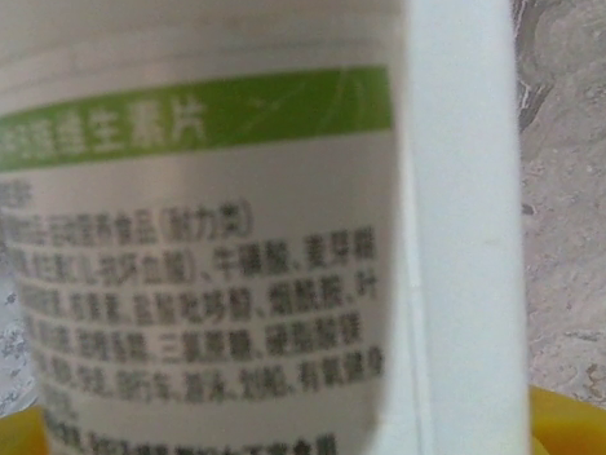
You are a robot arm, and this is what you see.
**Determine whether the white bottle at pixel [191, 219] is positioned at a distance of less than 0.032 meters from the camera. Write 1 for yes and 0 for no.**
0

**Which one is less deep in the scene, the spot at [504, 228] or the spot at [592, 146]?**
The spot at [504, 228].

**Which of the two, the spot at [601, 206] or the spot at [219, 243], is further from the camera?**
The spot at [601, 206].

